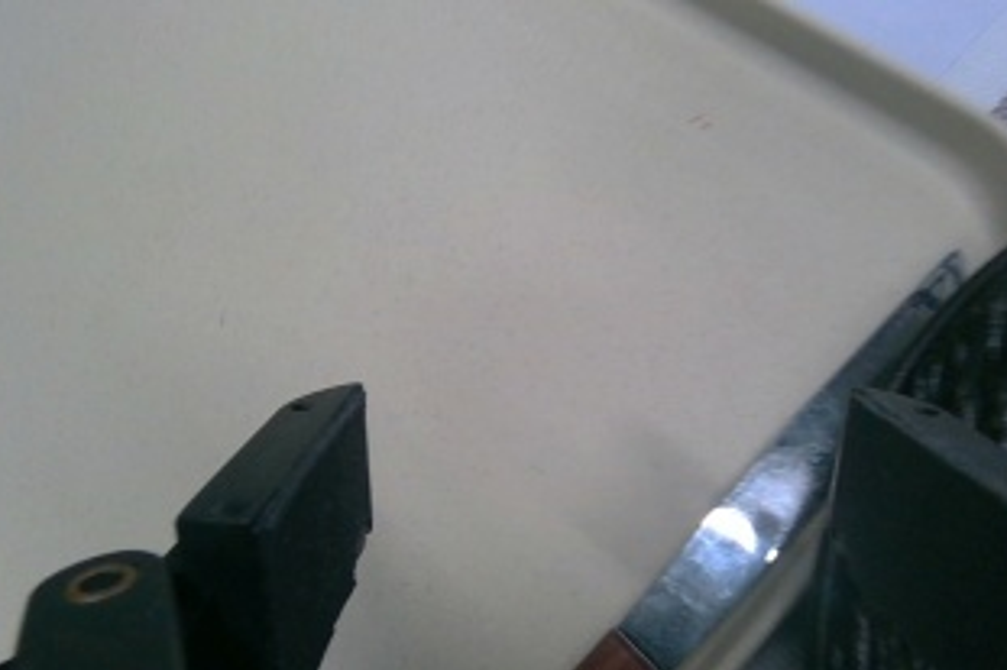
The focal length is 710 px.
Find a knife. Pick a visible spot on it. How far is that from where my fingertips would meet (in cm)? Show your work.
Where the fingertips would meet: at (592, 428), depth ≈ 11.2 cm
Knife: at (726, 558), depth ≈ 13.7 cm
Forward = object depth − fingertip depth = 13.7 − 11.2 = 2.5 cm
Right of the fingertips ≈ 2.8 cm
Down from the fingertips ≈ 2.7 cm
Straight-line distance = √(forward² + right² + down²) = √(2.5² + 2.8² + 2.7²) = 4.6 cm
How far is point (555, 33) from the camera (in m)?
0.187
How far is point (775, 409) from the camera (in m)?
0.149
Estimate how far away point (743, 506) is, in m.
0.141
